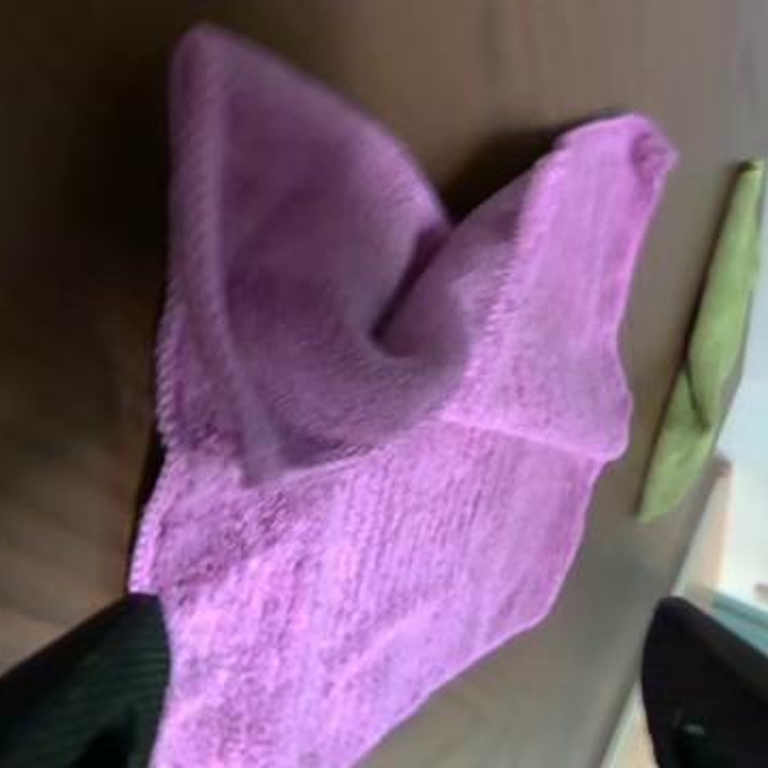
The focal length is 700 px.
Question: How far off are the gripper fingertips from the purple cloth at (x=397, y=402)? Roughly is fine. Spell it out.
Answer: four centimetres

